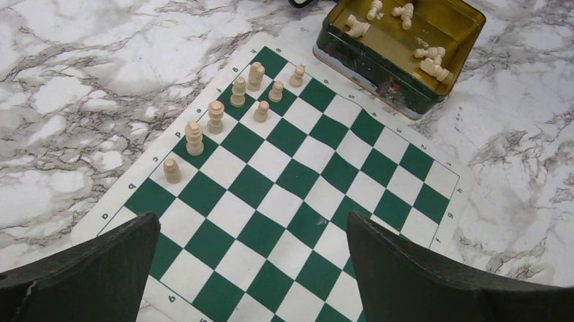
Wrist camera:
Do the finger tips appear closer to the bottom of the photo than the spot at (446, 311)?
No.

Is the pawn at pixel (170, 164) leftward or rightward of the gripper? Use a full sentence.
Relative to my fingers, the pawn at pixel (170, 164) is on my left.

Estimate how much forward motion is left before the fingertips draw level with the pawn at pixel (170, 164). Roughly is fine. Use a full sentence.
Looking down the gripper's axis, the fingertips are behind the pawn at pixel (170, 164) by 12 cm.

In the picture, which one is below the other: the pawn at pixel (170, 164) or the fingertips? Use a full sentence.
In the picture, the fingertips are below the pawn at pixel (170, 164).

